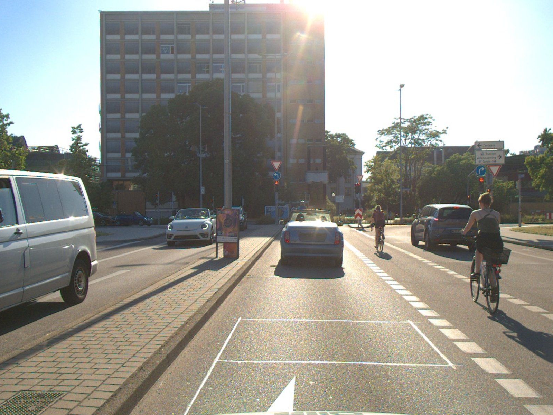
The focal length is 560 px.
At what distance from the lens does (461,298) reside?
949cm

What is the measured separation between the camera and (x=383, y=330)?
6.86m

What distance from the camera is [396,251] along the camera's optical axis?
1917 centimetres

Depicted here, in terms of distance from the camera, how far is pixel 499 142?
32.6 meters

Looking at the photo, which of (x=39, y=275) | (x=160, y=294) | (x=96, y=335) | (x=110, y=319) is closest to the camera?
(x=96, y=335)

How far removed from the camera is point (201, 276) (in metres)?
10.7

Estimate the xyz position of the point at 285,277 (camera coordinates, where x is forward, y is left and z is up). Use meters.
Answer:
(11.84, -0.19, -1.42)

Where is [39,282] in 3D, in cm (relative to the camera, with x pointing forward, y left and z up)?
(749, 315, -94)

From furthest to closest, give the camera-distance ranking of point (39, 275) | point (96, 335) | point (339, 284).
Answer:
point (339, 284) > point (39, 275) > point (96, 335)

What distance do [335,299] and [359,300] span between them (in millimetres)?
392

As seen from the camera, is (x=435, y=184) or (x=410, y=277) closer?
(x=410, y=277)

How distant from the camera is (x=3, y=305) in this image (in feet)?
21.6

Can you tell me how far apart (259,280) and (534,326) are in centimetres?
560

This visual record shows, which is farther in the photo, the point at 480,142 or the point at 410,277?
the point at 480,142

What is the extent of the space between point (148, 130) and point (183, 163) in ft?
22.3

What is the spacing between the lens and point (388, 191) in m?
65.8

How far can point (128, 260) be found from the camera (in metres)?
16.0

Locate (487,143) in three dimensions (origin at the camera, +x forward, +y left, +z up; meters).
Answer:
(32.68, -12.48, 3.63)

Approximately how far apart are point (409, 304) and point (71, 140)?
2754cm

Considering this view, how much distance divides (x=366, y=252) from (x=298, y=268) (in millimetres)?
4962

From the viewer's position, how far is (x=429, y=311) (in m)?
8.20

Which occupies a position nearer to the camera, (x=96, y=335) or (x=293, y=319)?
(x=96, y=335)

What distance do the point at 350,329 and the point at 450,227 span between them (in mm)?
14042
